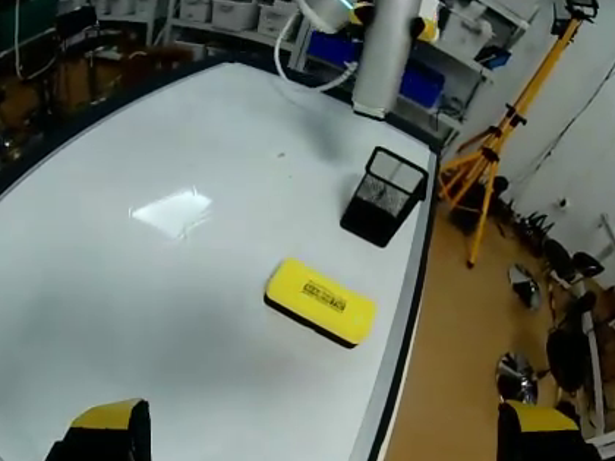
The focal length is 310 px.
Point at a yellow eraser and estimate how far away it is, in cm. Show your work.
Pixel: (302, 294)
Endpoints: (273, 277), (369, 330)
Size in the image = √((369 - 273)² + (330 - 277)²) = 110 px
Physical size ≈ 11.0 cm
Distance = focal length × physical size / size in the image = 310 × 11.0 / 110 = 31.0 cm
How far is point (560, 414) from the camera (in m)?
0.077
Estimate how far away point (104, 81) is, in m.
1.644
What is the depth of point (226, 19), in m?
1.492
